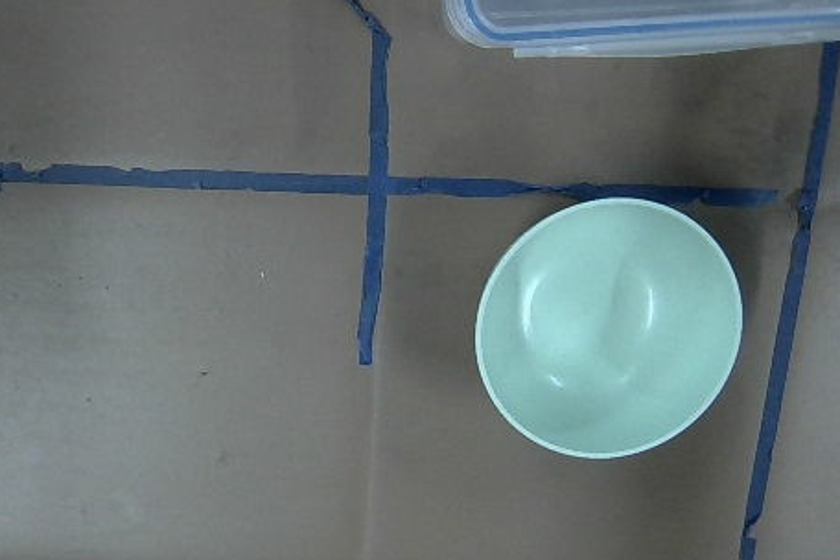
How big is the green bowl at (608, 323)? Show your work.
Actual size: about 13.4 cm
Edges: (476, 328), (741, 328)
Apparent size = 741 - 476 = 265 px
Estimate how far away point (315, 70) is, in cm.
44.4
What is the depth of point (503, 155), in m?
0.459
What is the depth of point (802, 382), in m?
0.495
